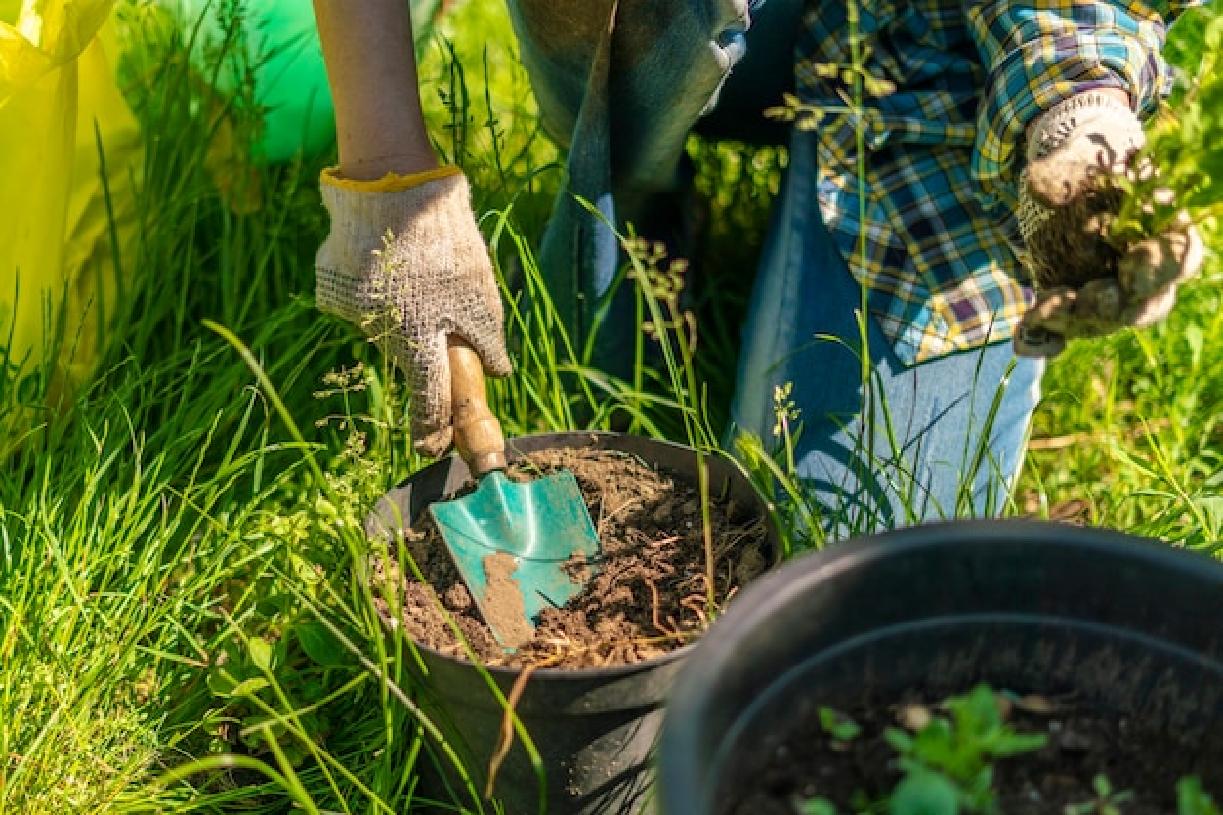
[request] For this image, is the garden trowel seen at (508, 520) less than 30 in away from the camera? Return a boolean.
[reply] false
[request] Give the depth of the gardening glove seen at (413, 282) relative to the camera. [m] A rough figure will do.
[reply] I'd estimate 1.27 m.
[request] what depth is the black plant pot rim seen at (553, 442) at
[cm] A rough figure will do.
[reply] Roughly 136 cm from the viewpoint.
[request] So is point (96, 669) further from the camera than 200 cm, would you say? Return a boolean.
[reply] false
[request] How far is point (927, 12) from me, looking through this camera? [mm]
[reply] Somewhere near 1469 mm.
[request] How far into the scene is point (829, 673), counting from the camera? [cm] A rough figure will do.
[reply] I'd estimate 98 cm.
